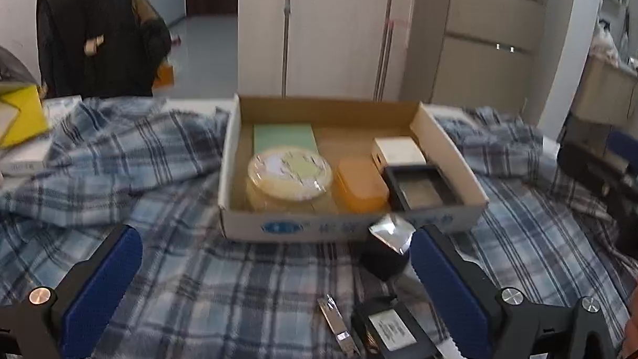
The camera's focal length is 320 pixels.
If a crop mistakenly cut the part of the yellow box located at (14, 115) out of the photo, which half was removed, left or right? Left
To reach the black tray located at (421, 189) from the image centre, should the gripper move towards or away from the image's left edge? Away from
